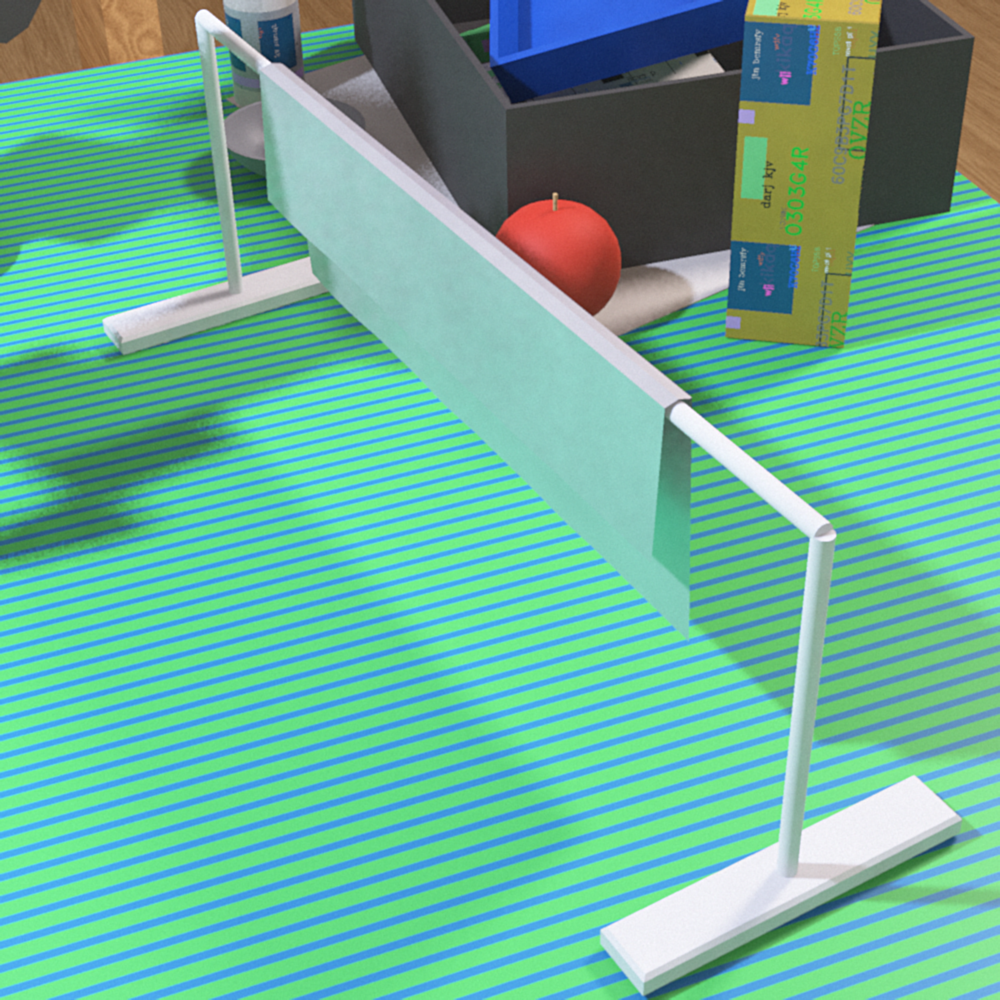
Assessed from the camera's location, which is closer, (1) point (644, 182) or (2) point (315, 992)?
(2) point (315, 992)

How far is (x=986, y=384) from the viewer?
3.452 ft

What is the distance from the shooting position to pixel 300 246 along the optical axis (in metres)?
1.19

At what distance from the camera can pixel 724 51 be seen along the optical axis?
4.631 ft

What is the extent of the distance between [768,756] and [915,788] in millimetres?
67

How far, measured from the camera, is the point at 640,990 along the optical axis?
2.360ft

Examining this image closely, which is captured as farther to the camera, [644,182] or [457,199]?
[457,199]

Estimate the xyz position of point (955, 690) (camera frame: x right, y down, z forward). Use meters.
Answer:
(0.208, 0.087, 0.854)

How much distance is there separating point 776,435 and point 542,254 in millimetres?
169

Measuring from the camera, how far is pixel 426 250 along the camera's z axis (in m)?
0.85

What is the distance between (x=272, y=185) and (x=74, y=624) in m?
0.26

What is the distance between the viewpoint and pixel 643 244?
3.789 feet

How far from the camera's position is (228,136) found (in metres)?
1.27

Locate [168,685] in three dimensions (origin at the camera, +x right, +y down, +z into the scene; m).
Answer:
(-0.154, 0.086, 0.867)

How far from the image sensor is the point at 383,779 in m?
0.82

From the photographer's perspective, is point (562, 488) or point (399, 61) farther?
point (399, 61)

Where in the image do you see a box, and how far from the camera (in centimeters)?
(799, 168), 102.0 centimeters

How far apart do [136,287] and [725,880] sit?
587 mm
